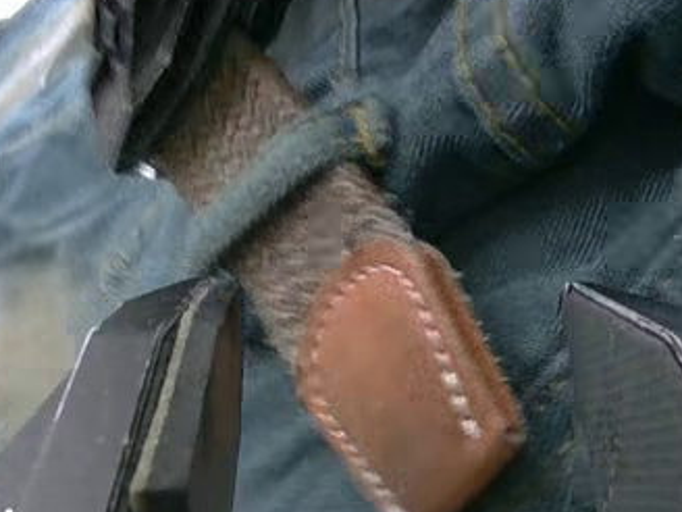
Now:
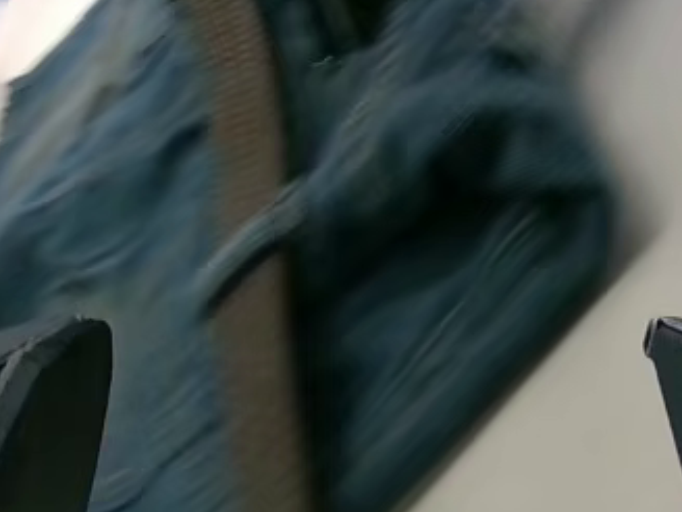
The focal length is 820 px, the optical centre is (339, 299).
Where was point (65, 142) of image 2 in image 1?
[35, 89]
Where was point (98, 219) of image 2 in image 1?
[60, 176]
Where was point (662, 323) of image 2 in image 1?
on the gripper
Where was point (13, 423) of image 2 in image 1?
on the gripper
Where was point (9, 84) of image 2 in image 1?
out of view
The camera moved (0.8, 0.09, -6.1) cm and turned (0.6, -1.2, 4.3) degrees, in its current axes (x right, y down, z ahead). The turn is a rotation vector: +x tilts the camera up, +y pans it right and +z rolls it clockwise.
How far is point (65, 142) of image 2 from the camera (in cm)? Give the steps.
Same point in image 1: (35, 89)
Lens distortion: small
Corrected for the turn = (35, 89) rotated by (-0.6, 1.2, -4.3) degrees = (41, 122)
Disparity in x = 41 - 65 = -24 px
Pixels from centre = 41 - 339 = -298 px
Depth = (focal length * move right - pixels from centre * move ahead) / disparity = (820 * 0.8 - (-298) * (-6.1)) / (-24) = (656 - 1817.8) / (-24) = -1161.8 / (-24) = 48.4 cm
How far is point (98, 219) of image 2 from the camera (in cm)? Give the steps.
Same point in image 1: (60, 176)
Lens distortion: small
Corrected for the turn = (60, 176) rotated by (-0.6, 1.2, -4.3) degrees = (71, 206)
Disparity in x = 71 - 98 = -27 px
Pixels from centre = 71 - 339 = -268 px
Depth = (focal length * move right - pixels from centre * move ahead) / disparity = (820 * 0.8 - (-268) * (-6.1)) / (-27) = (656 - 1634.8) / (-27) = -978.8 / (-27) = 36.3 cm
